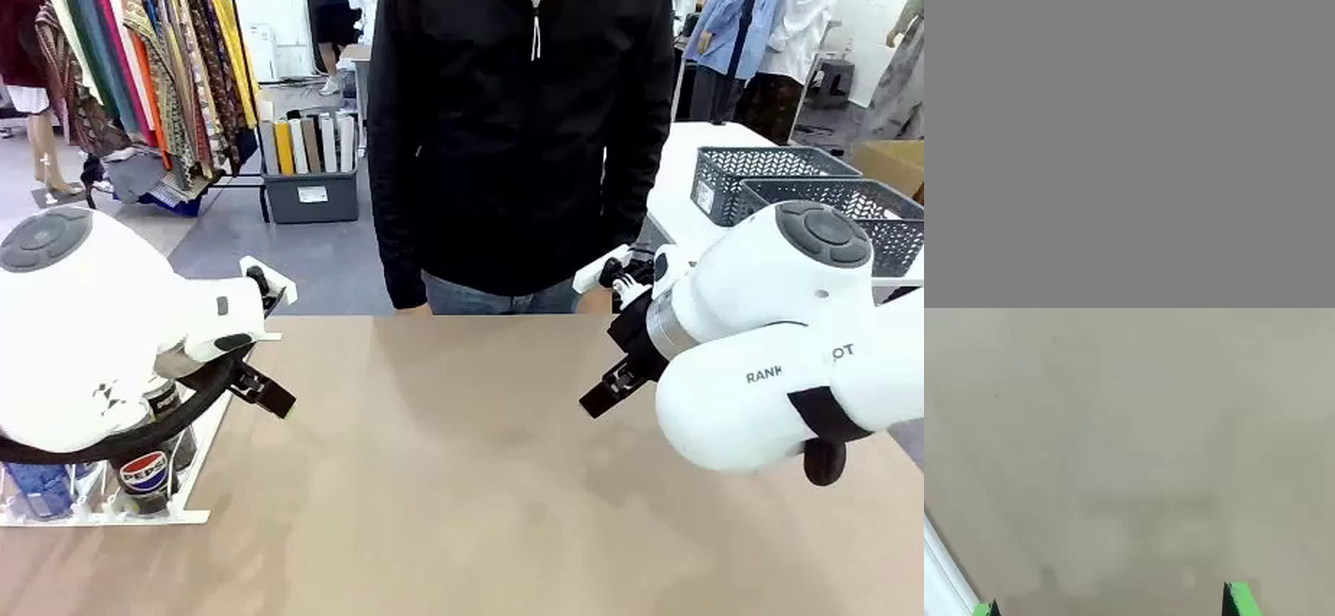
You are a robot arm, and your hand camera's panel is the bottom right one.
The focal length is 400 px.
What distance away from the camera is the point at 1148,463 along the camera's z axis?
25.0 cm

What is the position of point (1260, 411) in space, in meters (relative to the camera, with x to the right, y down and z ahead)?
(0.085, -0.034, 0.252)

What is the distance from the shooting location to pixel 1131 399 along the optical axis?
258 mm

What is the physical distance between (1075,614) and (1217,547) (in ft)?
0.317

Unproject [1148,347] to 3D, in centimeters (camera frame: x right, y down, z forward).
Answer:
(1.4, -7.7, 26.5)

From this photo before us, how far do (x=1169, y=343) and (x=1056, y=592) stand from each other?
178mm

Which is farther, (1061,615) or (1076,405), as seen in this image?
(1076,405)

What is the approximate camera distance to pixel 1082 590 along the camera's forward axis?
237 millimetres

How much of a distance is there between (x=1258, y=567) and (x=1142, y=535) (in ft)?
0.246

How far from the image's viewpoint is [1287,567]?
0.233 metres

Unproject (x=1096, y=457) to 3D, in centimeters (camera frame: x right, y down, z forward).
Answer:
(-2.1, -0.3, 25.3)

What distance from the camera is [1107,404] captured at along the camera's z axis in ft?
0.848

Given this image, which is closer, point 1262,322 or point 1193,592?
point 1193,592

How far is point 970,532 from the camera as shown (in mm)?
248

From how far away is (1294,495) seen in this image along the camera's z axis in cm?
24.1

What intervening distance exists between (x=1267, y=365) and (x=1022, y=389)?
166mm

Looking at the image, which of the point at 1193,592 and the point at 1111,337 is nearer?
the point at 1193,592

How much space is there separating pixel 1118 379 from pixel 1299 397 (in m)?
0.121

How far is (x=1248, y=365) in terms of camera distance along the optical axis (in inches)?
10.17

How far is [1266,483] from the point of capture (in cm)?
24.3

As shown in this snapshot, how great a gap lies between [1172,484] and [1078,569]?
78mm
